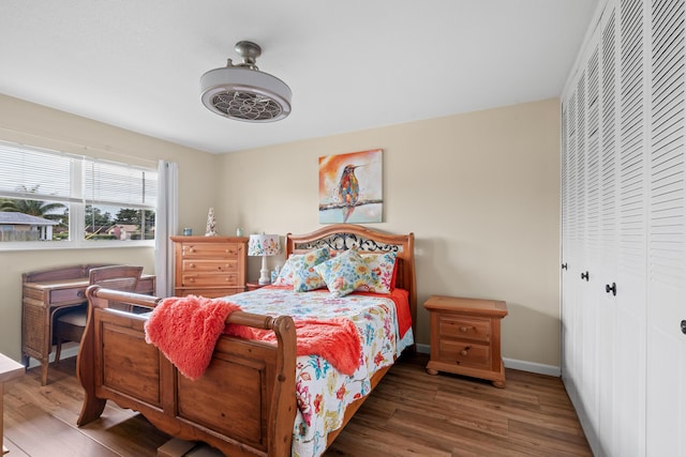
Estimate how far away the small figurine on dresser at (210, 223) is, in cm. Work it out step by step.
Endpoints: (210, 207), (210, 236)
Physical size ≈ 39.7 cm
Apparent size = 236 - 207 = 29 px
Focal length ≈ 310 px
Distance from the camera = focal length × physical size / apparent size = 310 × 39.7 / 29 = 424.4 cm
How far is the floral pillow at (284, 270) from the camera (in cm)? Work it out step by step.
Endpoints: (287, 259), (287, 286)
Physical size ≈ 29.2 cm
Apparent size = 286 - 259 = 27 px
Distance from the camera = focal length × physical size / apparent size = 310 × 29.2 / 27 = 335.3 cm
